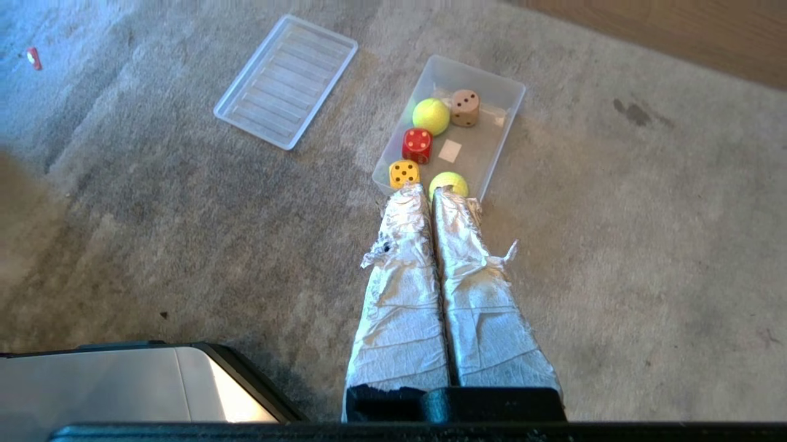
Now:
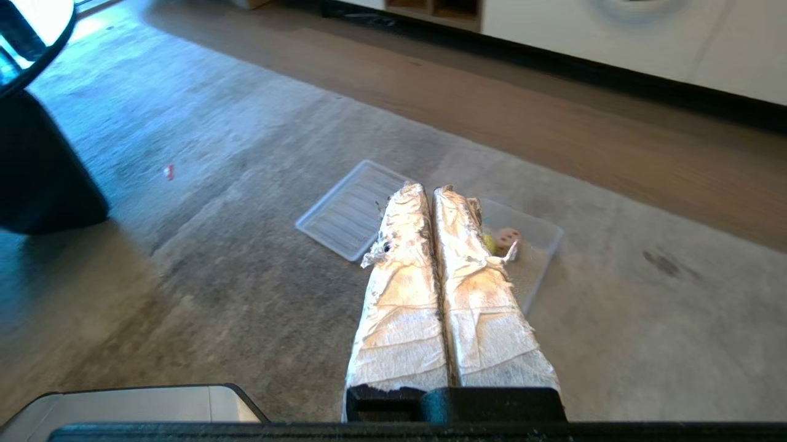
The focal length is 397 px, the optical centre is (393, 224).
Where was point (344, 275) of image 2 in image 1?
[282, 167]
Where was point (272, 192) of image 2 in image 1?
[177, 73]
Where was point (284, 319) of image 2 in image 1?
[224, 227]
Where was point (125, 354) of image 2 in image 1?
[54, 289]
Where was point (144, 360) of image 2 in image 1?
[78, 291]
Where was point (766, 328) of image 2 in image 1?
[729, 173]
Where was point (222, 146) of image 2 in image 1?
[96, 13]
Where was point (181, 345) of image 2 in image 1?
[115, 271]
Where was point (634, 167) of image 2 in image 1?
out of view
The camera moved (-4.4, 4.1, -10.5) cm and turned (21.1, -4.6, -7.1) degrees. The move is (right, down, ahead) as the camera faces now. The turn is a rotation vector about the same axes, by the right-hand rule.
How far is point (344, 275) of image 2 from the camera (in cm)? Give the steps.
Same point in image 1: (282, 167)
Lens distortion: small
Corrected for the turn = (282, 167) rotated by (-21.1, 4.6, 7.1) degrees = (314, 303)
Parallax in x = 314 − 344 = -30 px
Pixels from centre = 314 − 393 = -79 px
Depth = (focal length × move right − pixels from centre × move ahead) ÷ parallax = (397 × (-4.4) − (-79) × (-10.5)) ÷ (-30) = (-1746.8 − 829.5) ÷ (-30) = -2576.3 ÷ (-30) = 85.9 cm
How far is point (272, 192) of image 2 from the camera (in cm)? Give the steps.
Same point in image 1: (177, 73)
Lens distortion: small
Corrected for the turn = (177, 73) rotated by (-21.1, 4.6, 7.1) degrees = (240, 208)
Parallax in x = 240 − 272 = -32 px
Pixels from centre = 240 − 393 = -153 px
Depth = (focal length × move right − pixels from centre × move ahead) ÷ parallax = (397 × (-4.4) − (-153) × (-10.5)) ÷ (-32) = (-1746.8 − 1606.5) ÷ (-32) = -3353.3 ÷ (-32) = 104.8 cm
